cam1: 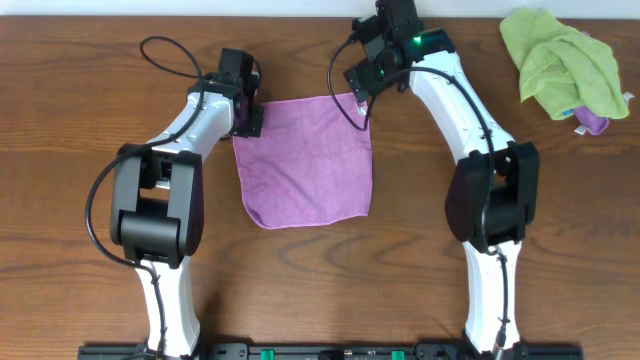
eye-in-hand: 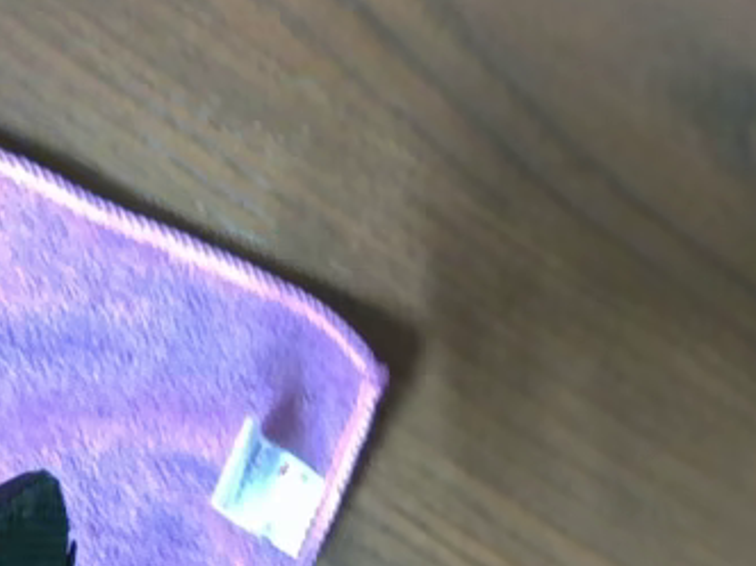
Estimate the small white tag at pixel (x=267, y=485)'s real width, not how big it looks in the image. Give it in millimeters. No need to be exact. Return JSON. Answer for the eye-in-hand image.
{"result_mm": 26}
